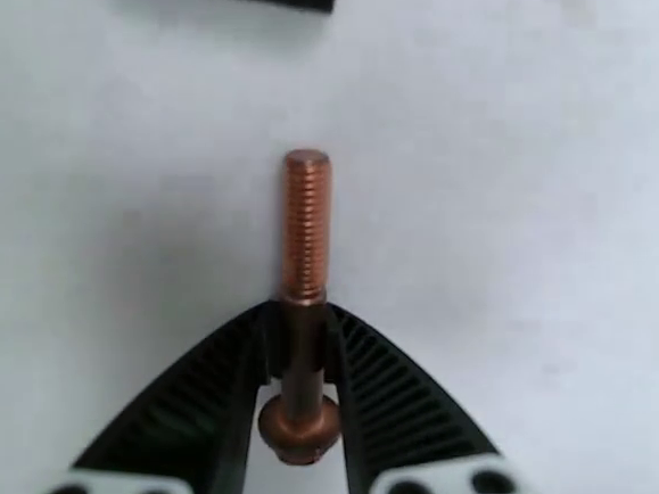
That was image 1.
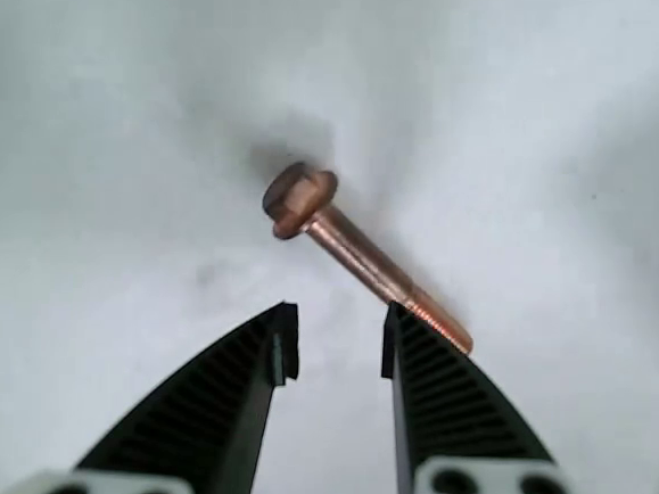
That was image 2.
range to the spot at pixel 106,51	13.1 centimetres
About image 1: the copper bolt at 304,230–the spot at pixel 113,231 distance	4.2 centimetres
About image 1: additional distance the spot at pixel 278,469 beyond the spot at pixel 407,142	5.7 centimetres
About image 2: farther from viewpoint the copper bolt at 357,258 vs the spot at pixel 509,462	the copper bolt at 357,258
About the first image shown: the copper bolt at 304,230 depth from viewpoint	11.1 centimetres
